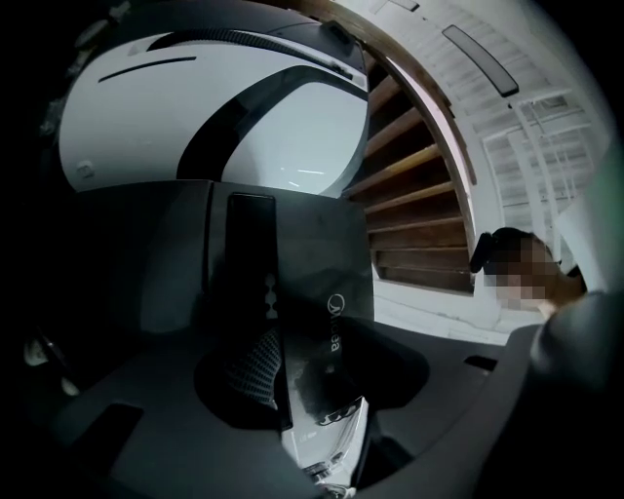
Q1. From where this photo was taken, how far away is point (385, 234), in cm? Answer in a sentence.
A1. In this image, the depth of point (385, 234) is roughly 180 cm.

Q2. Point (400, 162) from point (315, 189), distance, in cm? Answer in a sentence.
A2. In the real scene, point (400, 162) and point (315, 189) are separated by 108 cm, point to point.

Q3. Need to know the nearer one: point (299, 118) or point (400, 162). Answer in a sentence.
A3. Of point (299, 118) and point (400, 162), the one in front from the camera's view is point (299, 118).

